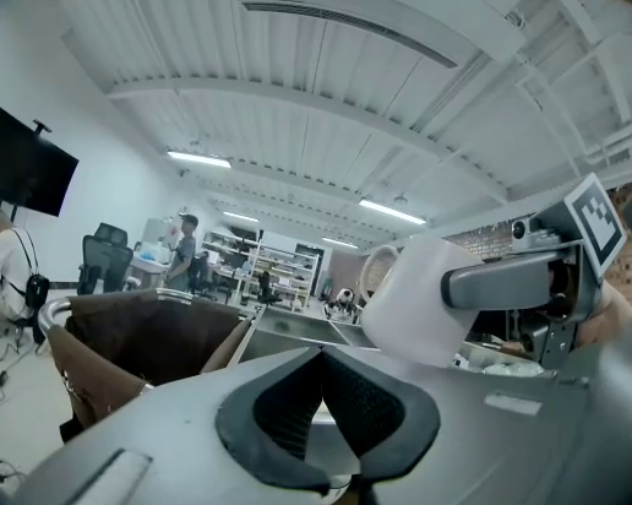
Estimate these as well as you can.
Question: Between point (418, 119) and the brown fabric cart bag at pixel (151, 341), what's the distance?
Answer: Approx. 2.32 meters

Question: How far back is point (203, 135) relative to the brown fabric cart bag at pixel (151, 341), as seen by the camera?
Answer: Approx. 1.94 meters

Question: Which is further off, point (316, 240) or point (468, 147)?
Answer: Point (316, 240)

Question: Of point (418, 119) and point (332, 215), which is a longer way from the camera?
Answer: Point (332, 215)

Question: Please estimate how far point (332, 215) lies from point (468, 147).
Answer: Approx. 2.82 meters

Question: How far back from the lens is point (179, 343)?
Answer: Approx. 0.42 meters

Question: Camera-to-point (458, 131) range?
Answer: Approx. 1.35 meters

